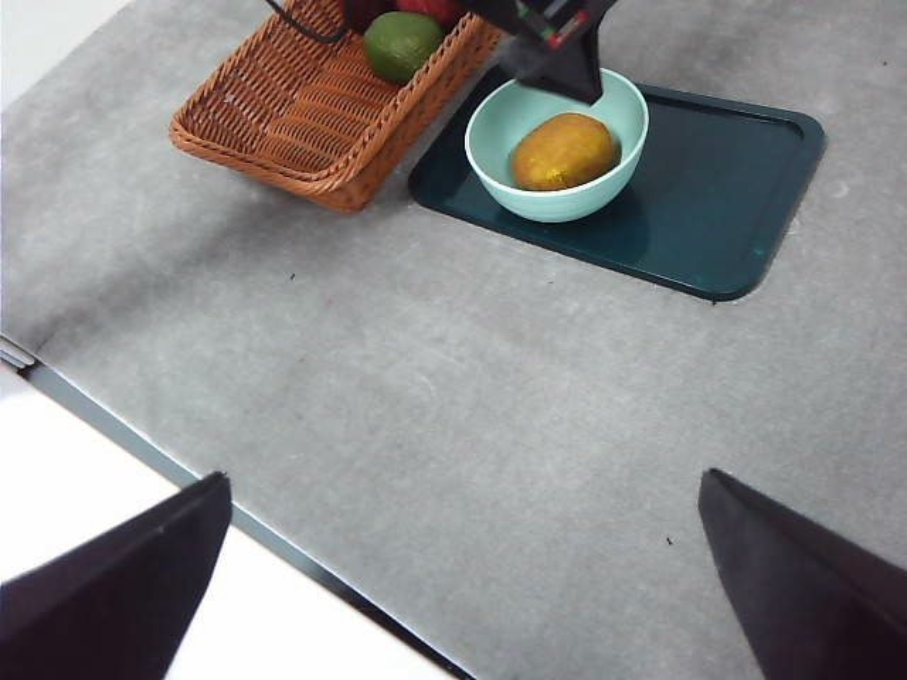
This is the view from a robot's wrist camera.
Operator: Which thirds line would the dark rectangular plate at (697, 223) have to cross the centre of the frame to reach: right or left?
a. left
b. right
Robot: a
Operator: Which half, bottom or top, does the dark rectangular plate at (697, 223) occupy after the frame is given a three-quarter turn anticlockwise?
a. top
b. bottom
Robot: b
